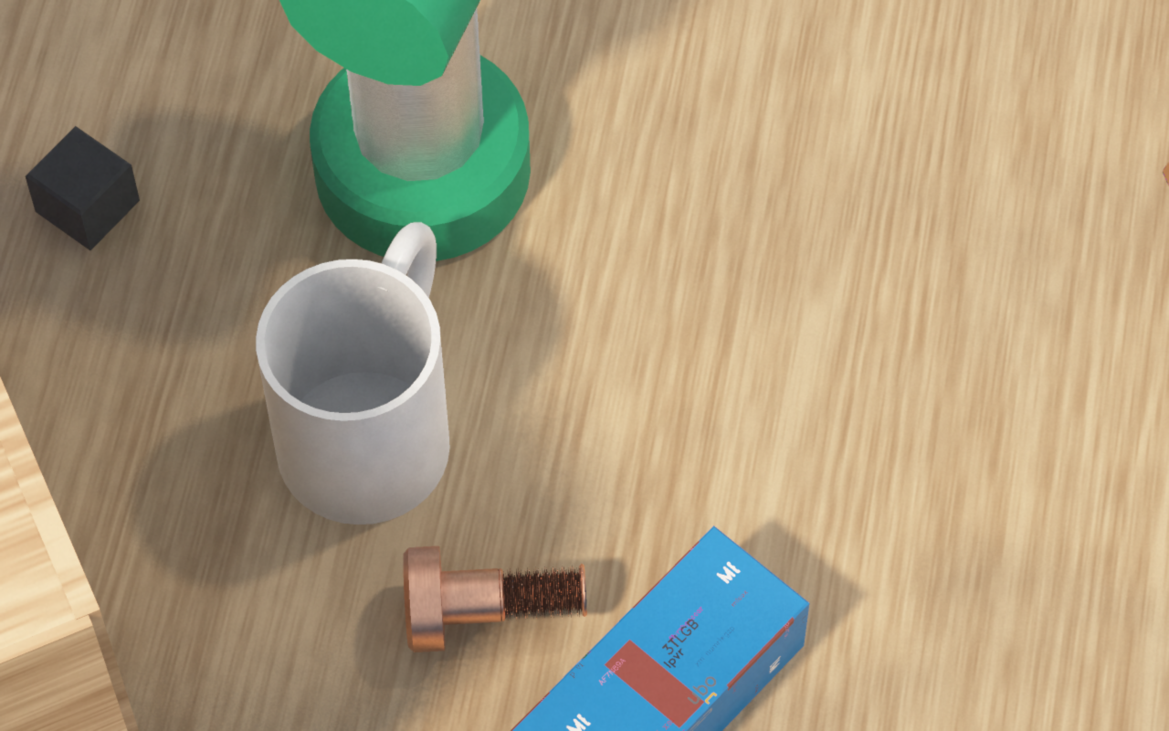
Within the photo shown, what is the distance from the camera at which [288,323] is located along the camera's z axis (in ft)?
3.958

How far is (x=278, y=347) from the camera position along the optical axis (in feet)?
3.966

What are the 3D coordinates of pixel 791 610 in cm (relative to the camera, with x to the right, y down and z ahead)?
(7.3, 8.7, 117.8)

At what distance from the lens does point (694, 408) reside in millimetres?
1261

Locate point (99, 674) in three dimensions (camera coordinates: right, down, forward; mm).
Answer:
(-140, 89, 960)

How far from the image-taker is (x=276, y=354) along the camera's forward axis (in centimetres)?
120.9

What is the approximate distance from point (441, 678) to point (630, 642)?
7.9cm

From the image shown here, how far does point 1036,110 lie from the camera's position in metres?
1.324

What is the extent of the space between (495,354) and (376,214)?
0.070 metres

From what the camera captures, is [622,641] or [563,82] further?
[563,82]

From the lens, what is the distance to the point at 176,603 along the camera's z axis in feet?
4.014

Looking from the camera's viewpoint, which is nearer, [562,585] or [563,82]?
[562,585]

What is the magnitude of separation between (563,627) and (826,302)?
169mm

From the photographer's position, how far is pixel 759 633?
117.4 cm

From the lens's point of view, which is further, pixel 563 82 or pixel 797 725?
pixel 563 82

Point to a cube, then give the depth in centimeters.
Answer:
(82,188), 127.5 centimeters

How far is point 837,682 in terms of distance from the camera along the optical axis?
3.962 ft

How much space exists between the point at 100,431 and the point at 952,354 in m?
0.324
